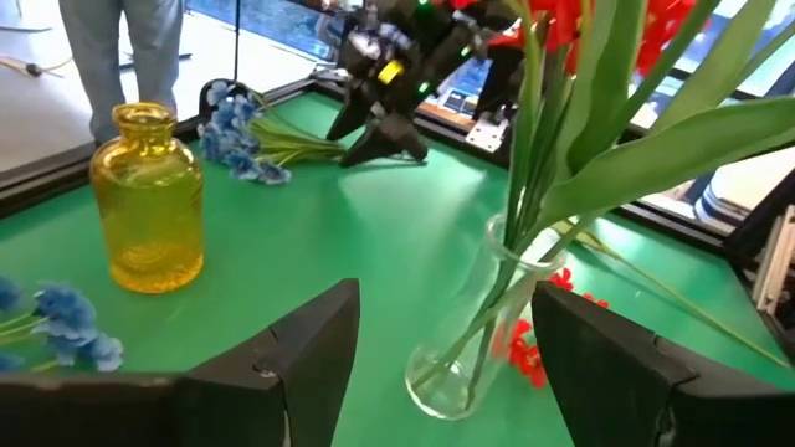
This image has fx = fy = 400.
Should the operator aim the camera further right or left to frame the green leaf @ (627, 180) in the middle?
Answer: right
To put the green leaf at the image centre by turning the camera, should the camera turn left or right?
Answer: right
Using a camera frame where z increases straight out from the lens, is the z value of the green leaf smaller than that of the yellow vase?
Answer: yes
Were both items moved onto the same ray from the camera without changing their distances, which would be the occluded one, the green leaf or the yellow vase?
Answer: the yellow vase
From the camera's view, which way would the yellow vase have to be slid to move it away from the gripper, right or left?
Answer: left
If you stood in front of the camera facing into its lens, which hand would be on the side of the yellow vase: right or left?
Answer: right
